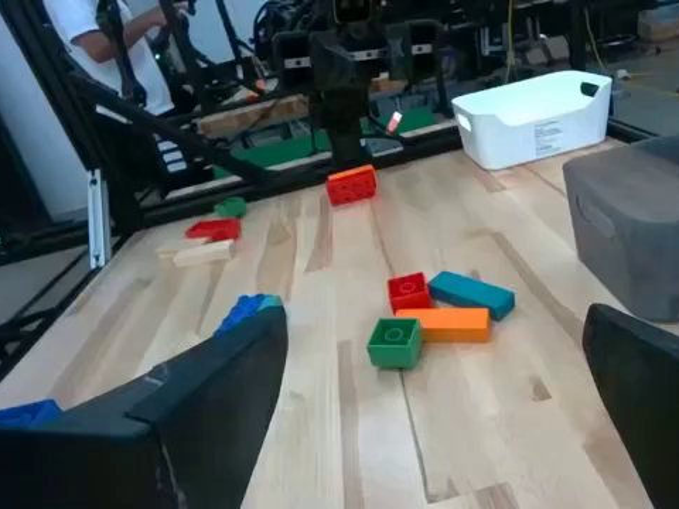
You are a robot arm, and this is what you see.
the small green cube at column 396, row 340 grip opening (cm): 3.8
